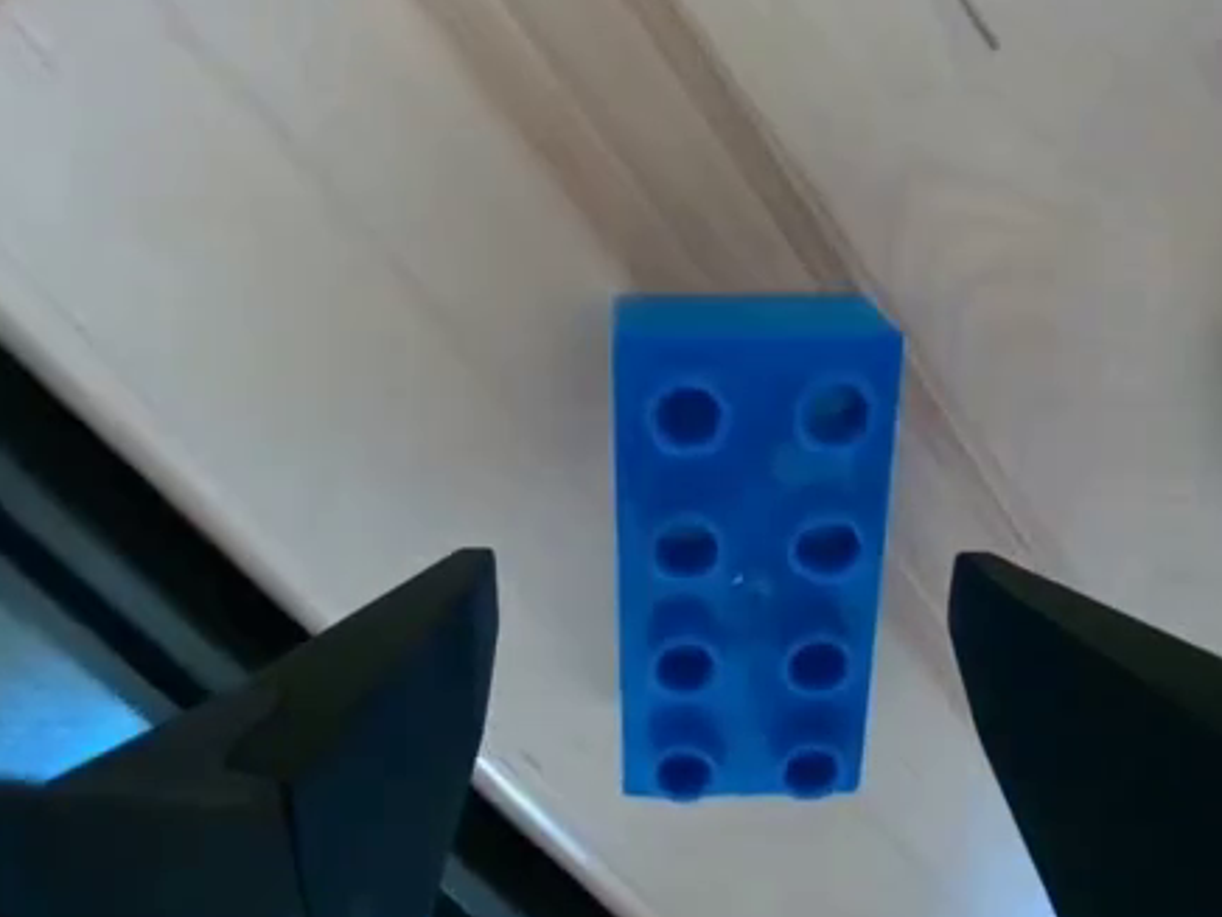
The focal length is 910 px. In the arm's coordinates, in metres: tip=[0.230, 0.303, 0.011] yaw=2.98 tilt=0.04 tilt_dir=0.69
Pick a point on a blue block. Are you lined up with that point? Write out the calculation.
Blue block: pixel (749, 551)
Spot straight below the gripper: (739, 579)
Offset right in the picture ~ 0.001 m
Offset up in the picture ~ 0.007 m
Picture right, in the arm's axes = (cos(yaw), sin(yaw)) = (cos(2.98), sin(2.98)) = (-0.987, 0.161)
Picture up, in the arm's axes = (-sin(yaw), cos(yaw)) = (-0.161, -0.987)
Move = offset right * picture right + offset up * picture up = 0.001 * (-0.987, 0.161) + 0.007 * (-0.161, -0.987) = (-0.002, -0.007) m
New position = tip + move = (0.230, 0.303) + (-0.002, -0.007) = (0.228, 0.296) m
Distance to move = sqrt((-0.002)**2 + (-0.007)**2) = 0.007 m
Lined up (within 0.02 m)? 0.007 < 0.02, so yes
